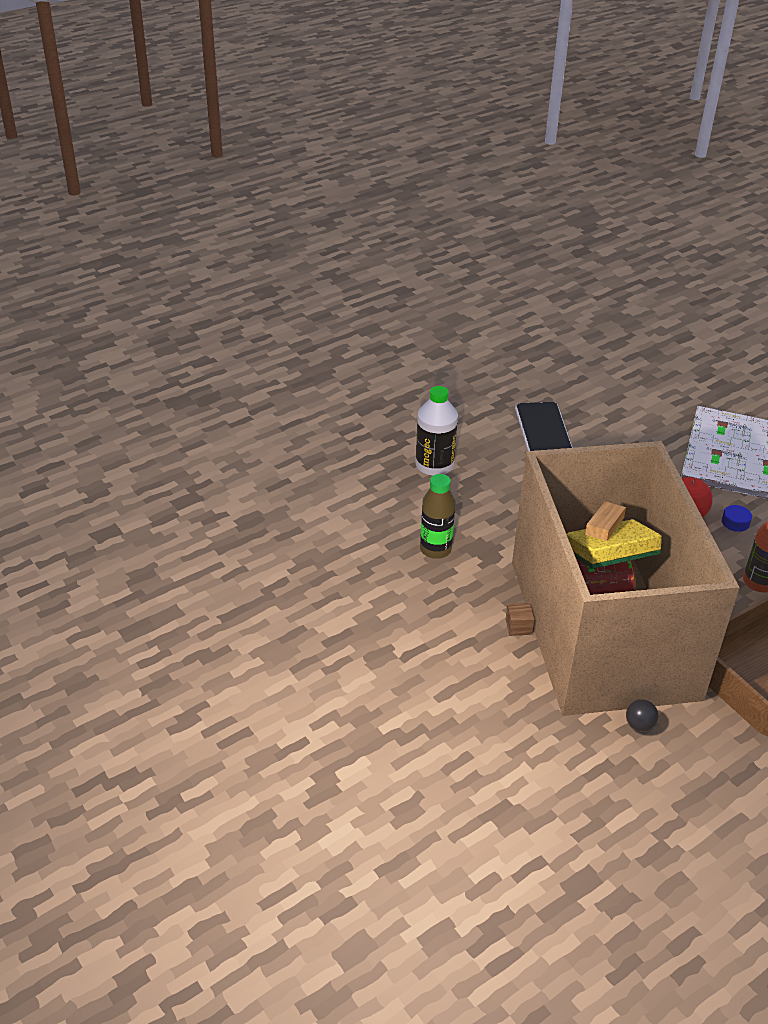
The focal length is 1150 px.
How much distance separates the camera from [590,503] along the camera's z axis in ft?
5.59

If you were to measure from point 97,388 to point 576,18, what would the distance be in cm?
237.2

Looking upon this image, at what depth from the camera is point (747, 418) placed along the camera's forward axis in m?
2.05

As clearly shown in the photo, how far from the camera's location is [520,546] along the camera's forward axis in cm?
171.4

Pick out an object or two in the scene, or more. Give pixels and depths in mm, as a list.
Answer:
- bottle (437, 518): 1729 mm
- phone (542, 426): 2031 mm

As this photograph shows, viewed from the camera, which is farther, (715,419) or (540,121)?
(540,121)

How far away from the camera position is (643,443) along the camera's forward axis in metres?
1.65

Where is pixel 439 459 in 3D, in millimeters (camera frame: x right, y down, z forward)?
(92, -87, 1913)

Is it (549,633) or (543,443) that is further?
(543,443)

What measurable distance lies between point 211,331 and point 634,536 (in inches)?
40.60

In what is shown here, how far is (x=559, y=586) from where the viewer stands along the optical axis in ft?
4.98

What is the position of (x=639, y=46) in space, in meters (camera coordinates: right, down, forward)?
(0.777, -1.416, 3.504)

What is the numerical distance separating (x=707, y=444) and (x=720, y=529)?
0.21 metres

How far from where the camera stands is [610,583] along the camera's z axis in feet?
5.46

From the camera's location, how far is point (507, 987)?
4.163 feet

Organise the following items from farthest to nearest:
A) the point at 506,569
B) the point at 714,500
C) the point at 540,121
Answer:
1. the point at 540,121
2. the point at 714,500
3. the point at 506,569

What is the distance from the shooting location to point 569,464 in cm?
164.7

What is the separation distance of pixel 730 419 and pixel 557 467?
555mm
